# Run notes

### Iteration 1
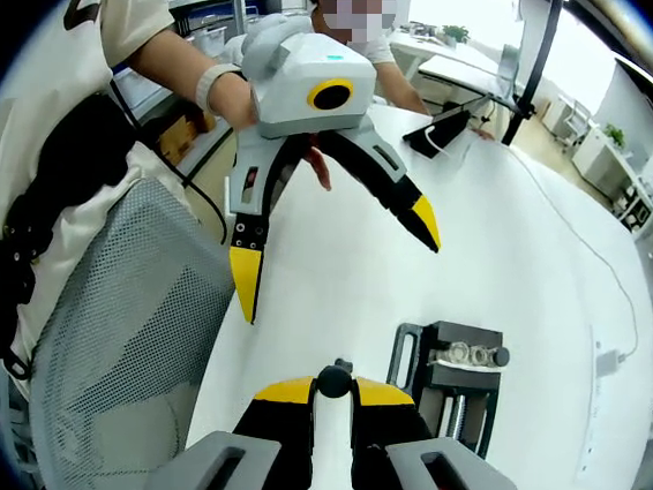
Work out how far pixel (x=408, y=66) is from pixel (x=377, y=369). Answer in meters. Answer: roughly 2.131 m
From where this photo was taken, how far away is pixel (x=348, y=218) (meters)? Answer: roughly 0.320 m
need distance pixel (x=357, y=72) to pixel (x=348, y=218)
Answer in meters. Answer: roughly 0.217 m
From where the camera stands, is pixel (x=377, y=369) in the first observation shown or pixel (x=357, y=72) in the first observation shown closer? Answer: pixel (x=357, y=72) in the first observation shown

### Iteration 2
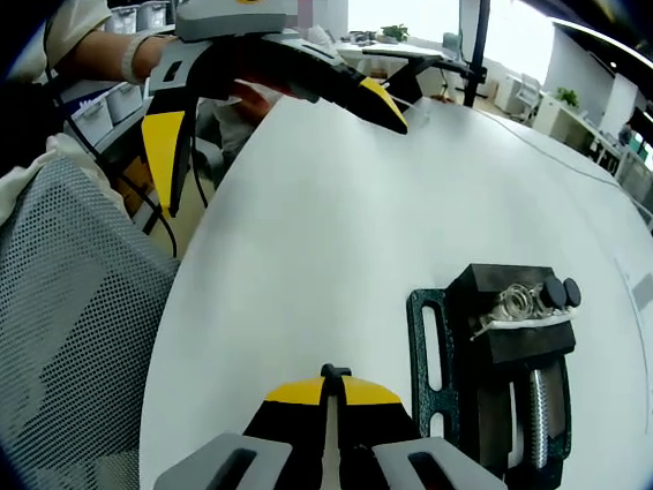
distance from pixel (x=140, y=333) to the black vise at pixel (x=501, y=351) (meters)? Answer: roughly 0.255 m
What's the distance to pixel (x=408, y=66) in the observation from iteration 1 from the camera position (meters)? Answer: roughly 1.505 m
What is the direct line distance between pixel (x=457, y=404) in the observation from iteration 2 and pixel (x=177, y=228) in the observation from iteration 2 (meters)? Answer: roughly 1.562 m
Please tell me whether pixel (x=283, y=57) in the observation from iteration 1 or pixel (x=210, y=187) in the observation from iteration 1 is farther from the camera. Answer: pixel (x=210, y=187) in the observation from iteration 1
